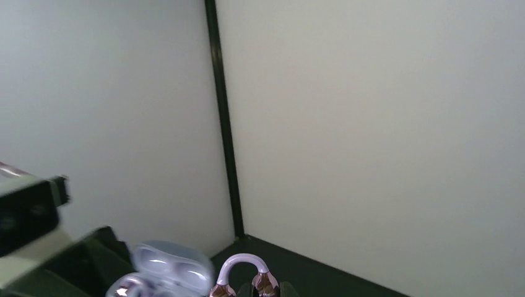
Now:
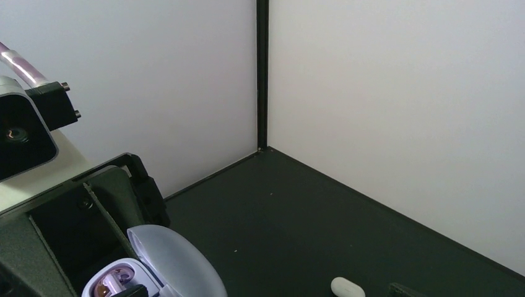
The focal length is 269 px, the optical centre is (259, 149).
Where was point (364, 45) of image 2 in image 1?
[311, 129]
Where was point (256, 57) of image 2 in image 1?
[223, 150]
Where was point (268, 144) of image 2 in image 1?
[245, 232]
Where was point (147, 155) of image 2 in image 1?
hidden
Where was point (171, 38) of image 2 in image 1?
[140, 143]
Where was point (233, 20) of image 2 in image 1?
[198, 122]
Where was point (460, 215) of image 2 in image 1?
[440, 278]
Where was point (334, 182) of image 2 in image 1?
[314, 262]
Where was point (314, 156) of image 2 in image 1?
[291, 237]
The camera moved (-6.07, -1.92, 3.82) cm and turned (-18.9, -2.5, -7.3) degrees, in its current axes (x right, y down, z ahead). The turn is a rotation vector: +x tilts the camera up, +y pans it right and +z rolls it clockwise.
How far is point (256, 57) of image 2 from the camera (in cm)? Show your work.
Match in image 1: (223, 150)
Lens distortion: small
Without the rotation = (223, 150) rotated by (18.9, 2.5, 7.3) degrees = (239, 54)
Parallax in x = 239 - 256 = -17 px
Pixels from centre = 239 - 259 = -20 px
Depth = (focal length * move right - pixels from centre * move ahead) / parallax = (269 * (-6.07) - (-20) * 3.82) / (-17) = (-1632.83 - (-76.4)) / (-17) = -1556.43 / (-17) = 91.6 cm
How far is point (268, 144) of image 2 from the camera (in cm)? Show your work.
Match in image 1: (245, 232)
Lens distortion: small
Without the rotation = (245, 232) rotated by (18.9, 2.5, 7.3) degrees = (253, 139)
Parallax in x = 253 - 268 = -15 px
Pixels from centre = 253 - 259 = -6 px
Depth = (focal length * move right - pixels from centre * move ahead) / parallax = (269 * (-6.07) - (-6) * 3.82) / (-15) = (-1632.83 - (-22.92)) / (-15) = -1609.91 / (-15) = 107.3 cm
